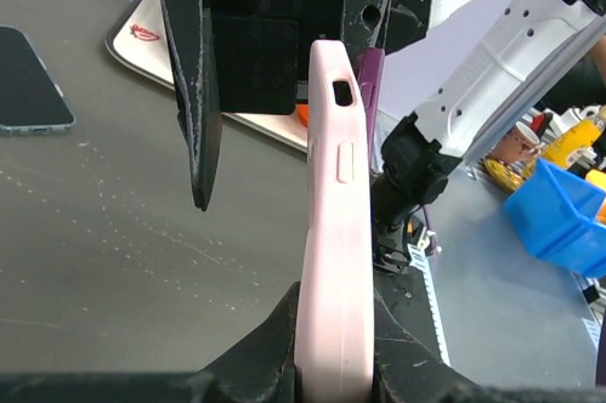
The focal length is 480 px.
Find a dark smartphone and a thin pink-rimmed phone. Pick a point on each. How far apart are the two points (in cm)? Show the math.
Dark smartphone: pixel (4, 73), depth ≈ 45.7 cm
Thin pink-rimmed phone: pixel (334, 335), depth ≈ 7.8 cm
Difference in the image plane ≈ 36.1 cm
Depth difference = 45.7 - 7.8 = 37.9 cm
Straight-line distance = sqrt(difference in the image plane^2 + depth difference^2) = sqrt(36.1^2 + 37.9^2) = 52.3 cm
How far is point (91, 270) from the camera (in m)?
0.386
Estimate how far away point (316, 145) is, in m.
0.114
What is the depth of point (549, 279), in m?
0.829
